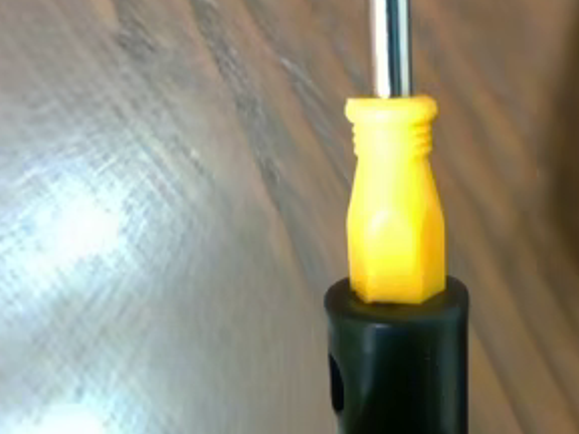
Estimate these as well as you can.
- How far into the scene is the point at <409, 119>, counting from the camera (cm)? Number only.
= 7.7
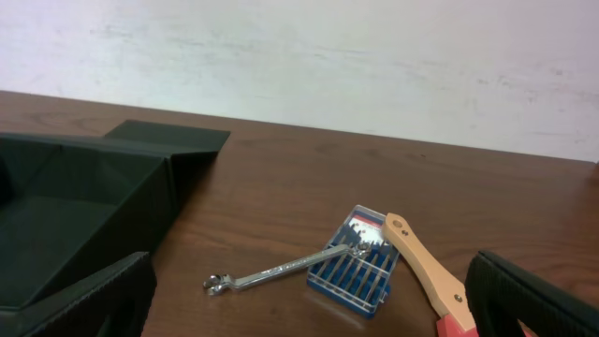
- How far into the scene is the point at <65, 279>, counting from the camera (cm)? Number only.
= 19.7
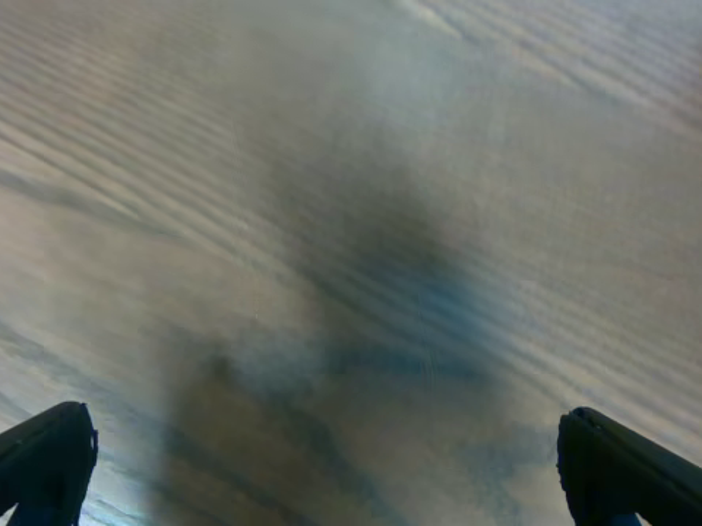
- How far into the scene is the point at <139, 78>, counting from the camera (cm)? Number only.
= 22.4
